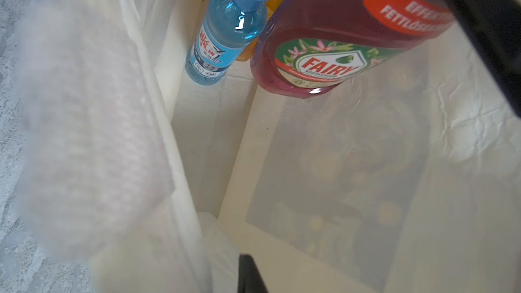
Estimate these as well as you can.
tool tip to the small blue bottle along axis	5.8 inches
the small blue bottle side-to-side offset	right 0.4 inches
